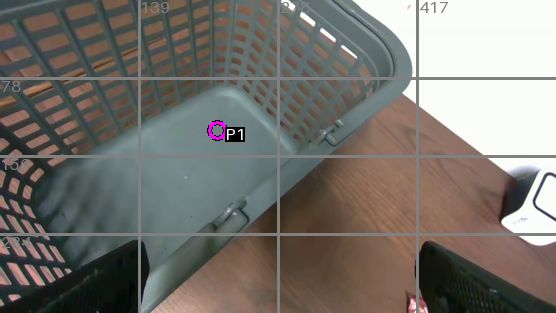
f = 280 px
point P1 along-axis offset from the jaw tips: 38 centimetres.
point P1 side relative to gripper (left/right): Left.
